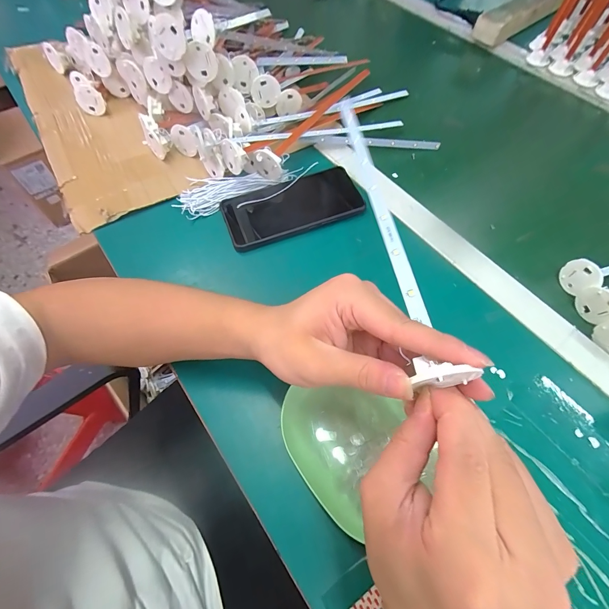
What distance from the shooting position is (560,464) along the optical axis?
264 millimetres

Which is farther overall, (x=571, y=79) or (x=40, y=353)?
(x=571, y=79)

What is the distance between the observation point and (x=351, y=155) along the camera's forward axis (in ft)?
1.415

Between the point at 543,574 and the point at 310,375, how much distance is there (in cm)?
12.3

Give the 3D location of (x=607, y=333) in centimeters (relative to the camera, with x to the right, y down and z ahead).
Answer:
(28.5, 2.7, 30.0)

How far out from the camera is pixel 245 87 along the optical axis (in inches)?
16.15

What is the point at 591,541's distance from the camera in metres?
0.238

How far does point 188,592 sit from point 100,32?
649mm

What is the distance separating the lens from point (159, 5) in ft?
1.167

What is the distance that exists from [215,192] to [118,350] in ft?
0.703

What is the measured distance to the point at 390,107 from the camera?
495 millimetres

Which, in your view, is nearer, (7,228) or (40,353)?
(40,353)

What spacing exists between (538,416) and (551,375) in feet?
0.141

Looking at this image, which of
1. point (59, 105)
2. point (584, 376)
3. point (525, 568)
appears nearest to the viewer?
point (525, 568)

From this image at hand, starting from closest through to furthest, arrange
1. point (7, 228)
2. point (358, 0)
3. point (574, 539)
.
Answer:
1. point (574, 539)
2. point (358, 0)
3. point (7, 228)

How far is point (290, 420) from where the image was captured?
26.2cm

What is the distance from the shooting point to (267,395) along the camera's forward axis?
285 mm

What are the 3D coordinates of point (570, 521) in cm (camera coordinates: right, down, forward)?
(20.4, 16.7, 24.4)

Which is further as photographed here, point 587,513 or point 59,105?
point 59,105

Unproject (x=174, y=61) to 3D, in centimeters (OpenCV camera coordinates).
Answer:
(-14.6, -27.2, 35.5)

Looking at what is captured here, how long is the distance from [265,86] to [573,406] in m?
0.483

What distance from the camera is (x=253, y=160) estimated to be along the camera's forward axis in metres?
0.390

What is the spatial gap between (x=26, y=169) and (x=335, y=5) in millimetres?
1013
